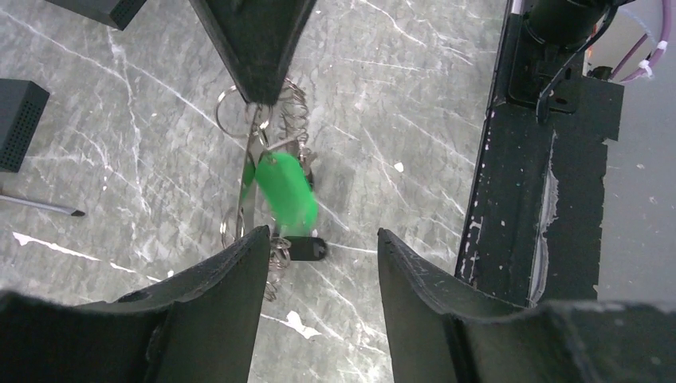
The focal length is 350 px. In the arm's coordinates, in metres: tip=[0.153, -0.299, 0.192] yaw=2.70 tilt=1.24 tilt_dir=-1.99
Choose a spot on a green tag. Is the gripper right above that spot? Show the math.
Green tag: pixel (280, 175)
Spot straight below the gripper: (341, 279)
Error right in the image ≈ -0.019 m
Error up in the image ≈ 0.024 m
Image right, in the arm's axes = (cos(yaw), sin(yaw)) = (cos(2.70), sin(2.70)) = (-0.904, 0.427)
Image up, in the arm's axes = (-sin(yaw), cos(yaw)) = (-0.427, -0.904)
Move = error right × image right + error up × image up = -0.019 × (-0.904, 0.427) + 0.024 × (-0.427, -0.904) = (0.007, -0.030) m
Goal = tip + move = (0.153, -0.299) + (0.007, -0.030) = (0.160, -0.329) m
Distance to move = √(0.007² + (-0.030)²) = 0.031 m
Lined up (within 0.02 m)? 0.031 ≥ 0.02, so no
